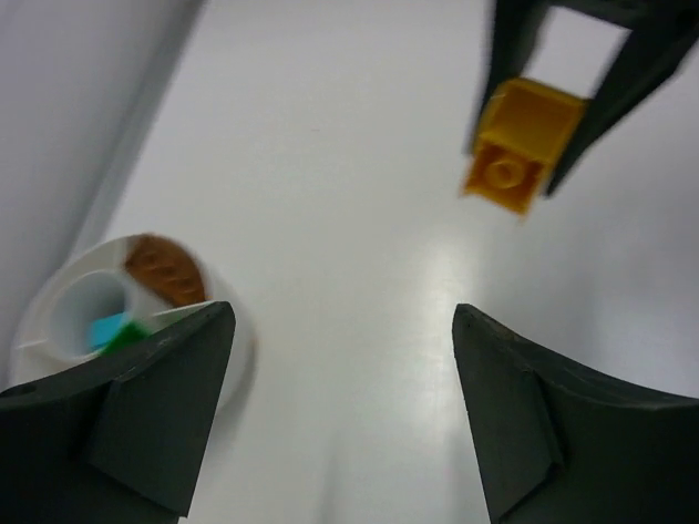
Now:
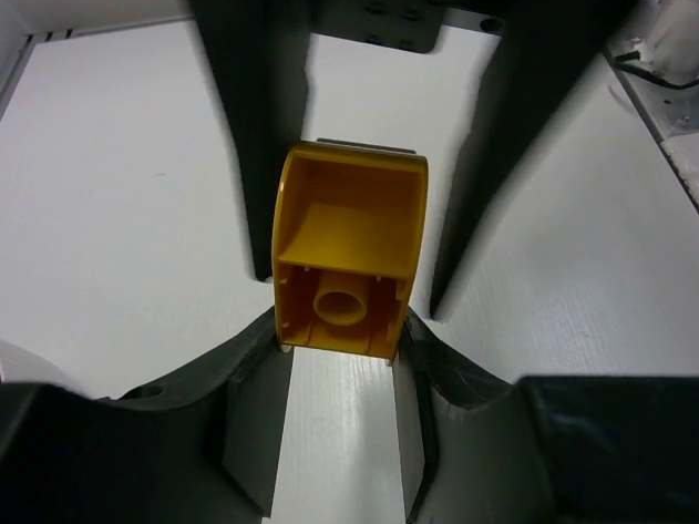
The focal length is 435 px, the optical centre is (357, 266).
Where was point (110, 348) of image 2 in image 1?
[266, 278]
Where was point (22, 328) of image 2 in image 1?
[194, 250]
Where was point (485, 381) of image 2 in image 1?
on the gripper
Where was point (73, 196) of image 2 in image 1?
[238, 141]
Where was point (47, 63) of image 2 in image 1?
[217, 16]
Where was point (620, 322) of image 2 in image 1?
out of view
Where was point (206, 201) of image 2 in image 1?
[357, 159]
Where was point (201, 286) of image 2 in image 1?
[349, 236]
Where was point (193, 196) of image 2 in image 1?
[345, 153]
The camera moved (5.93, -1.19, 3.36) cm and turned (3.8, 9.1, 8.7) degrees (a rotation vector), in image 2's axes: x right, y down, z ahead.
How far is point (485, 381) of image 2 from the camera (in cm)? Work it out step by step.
Same point in image 1: it moves with the camera, so can't triangulate
Depth by eye ~ 8.2 cm
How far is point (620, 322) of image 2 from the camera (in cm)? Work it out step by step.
Same point in image 1: out of view, so can't triangulate
Depth by eye ~ 32.1 cm
